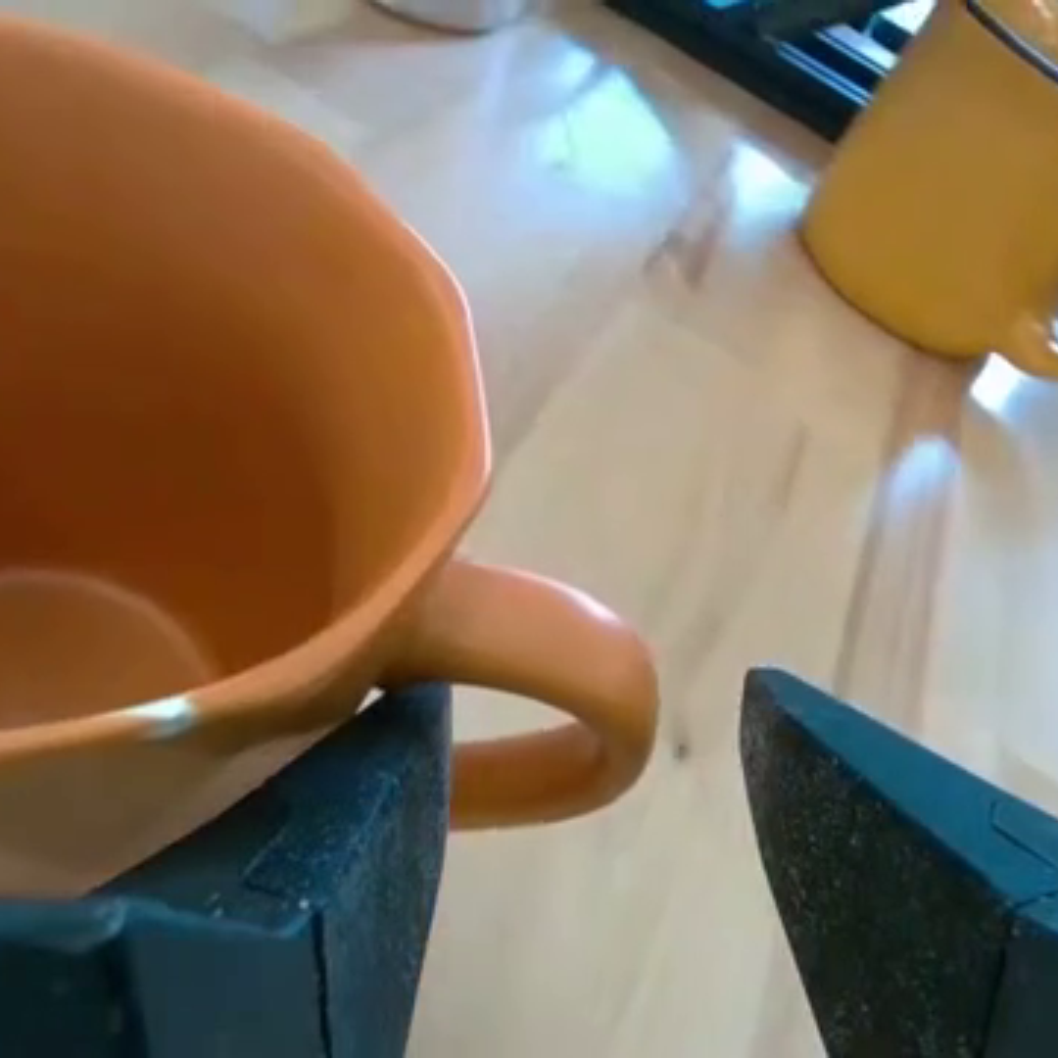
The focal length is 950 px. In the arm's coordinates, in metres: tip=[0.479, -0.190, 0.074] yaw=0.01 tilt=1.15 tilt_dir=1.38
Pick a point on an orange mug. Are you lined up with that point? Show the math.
Orange mug: at (22, 445)
Where the gripper would land if it went straight down: (593, 704)
Offset right in the picture ≈ -0.076 m
Offset up in the picture ≈ 0.048 m
Picture right, in the arm's axes = (cos(yaw), sin(yaw)) = (cos(0.01), sin(0.01)) = (1.000, 0.010)
Picture up, in the arm's axes = (-sin(yaw), cos(yaw)) = (-0.010, 1.000)
Move = offset right × picture right + offset up × picture up = -0.076 × (1.000, 0.010) + 0.048 × (-0.010, 1.000) = (-0.076, 0.047) m
Target = tip + move = (0.479, -0.190) + (-0.076, 0.047) = (0.403, -0.143) m
Length of the move = √((-0.076)² + 0.047²) = 0.089 m
Lined up (within 0.02 m)? 0.089 ≥ 0.02, so no
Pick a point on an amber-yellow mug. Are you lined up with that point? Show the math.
Amber-yellow mug: at (1030, 136)
Where the gripper would land if it went straight down: (593, 704)
Offset right in the picture ≈ 0.152 m
Offset up in the picture ≈ 0.230 m
Picture right, in the arm's axes = (cos(yaw), sin(yaw)) = (cos(0.01), sin(0.01)) = (1.000, 0.010)
Picture up, in the arm's axes = (-sin(yaw), cos(yaw)) = (-0.010, 1.000)
Move = offset right × picture right + offset up × picture up = 0.152 × (1.000, 0.010) + 0.230 × (-0.010, 1.000) = (0.150, 0.232) m
Target = tip + move = (0.479, -0.190) + (0.150, 0.232) = (0.629, 0.042) m
Length of the move = √(0.150² + 0.232²) = 0.276 m
Lined up (within 0.02 m)? 0.276 ≥ 0.02, so no
